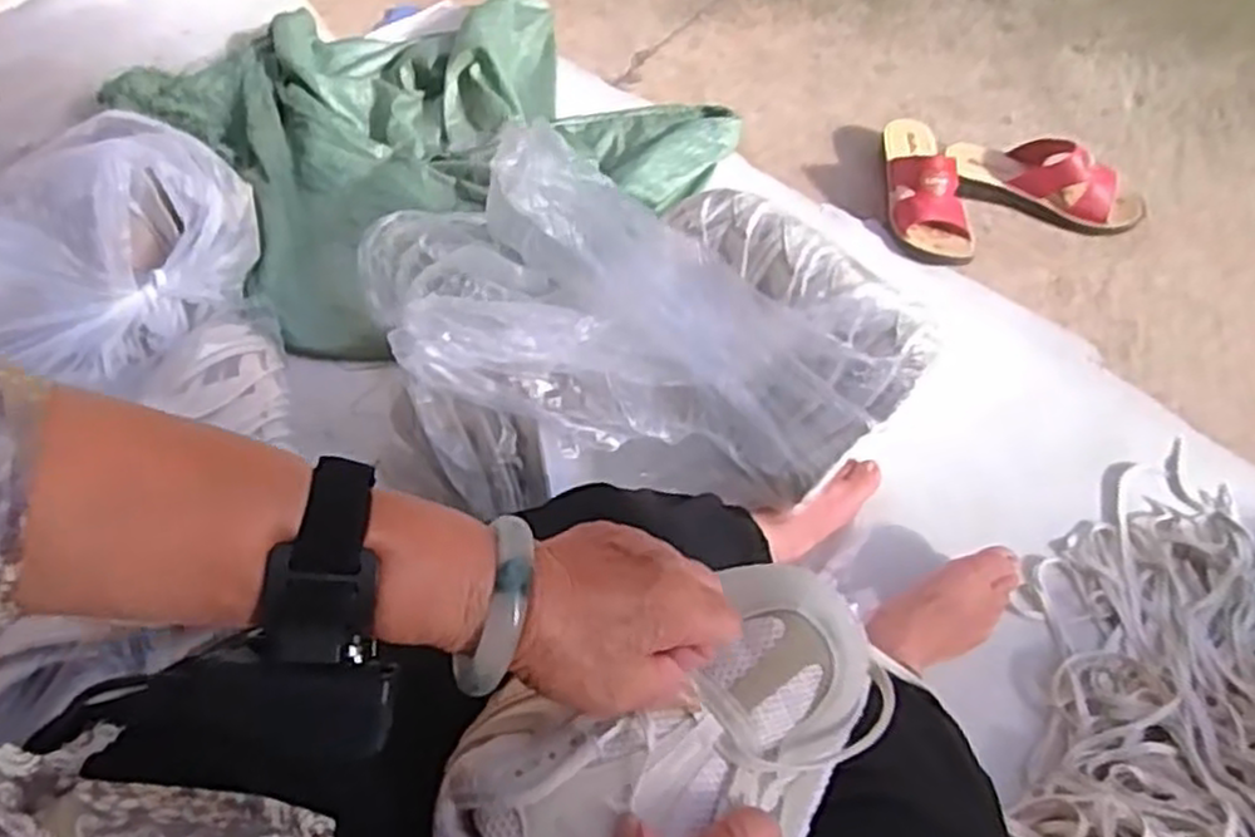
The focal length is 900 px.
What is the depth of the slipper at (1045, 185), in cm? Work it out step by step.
Opposite edges: (950, 145), (1141, 222)
Real size across the line of sight ≈ 25.5 cm
Size in pixels = sqrt((1141 - 950)^2 + (222 - 145)^2) = 206 px
Depth = focal length * real size / size in pixels = 900 * 25.5 / 206 = 111.4 cm
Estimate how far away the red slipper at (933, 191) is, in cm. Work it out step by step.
Opposite edges: (904, 118), (940, 263)
Real size across the line of sight ≈ 18.5 cm
Size in pixels = sqrt((940 - 904)^2 + (263 - 118)^2) = 149 px
Depth = focal length * real size / size in pixels = 900 * 18.5 / 149 = 111.7 cm
